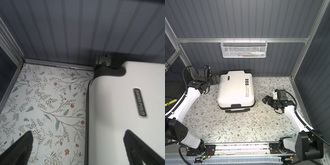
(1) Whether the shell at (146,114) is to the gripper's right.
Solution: yep
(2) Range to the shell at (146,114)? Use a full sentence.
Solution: The photo places the shell at (146,114) at a depth of 17.3 centimeters.
